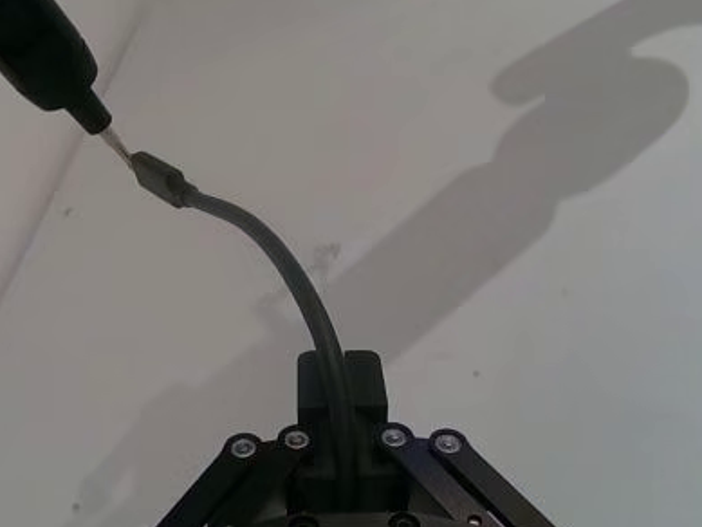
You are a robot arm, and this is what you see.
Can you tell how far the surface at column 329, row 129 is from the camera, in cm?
48.8 cm
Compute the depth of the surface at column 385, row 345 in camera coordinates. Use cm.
32.8 cm
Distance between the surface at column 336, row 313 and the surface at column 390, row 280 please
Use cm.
3.2 cm
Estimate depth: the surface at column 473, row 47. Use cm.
49.6 cm
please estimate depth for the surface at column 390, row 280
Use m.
0.359 m
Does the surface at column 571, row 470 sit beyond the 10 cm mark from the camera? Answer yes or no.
yes
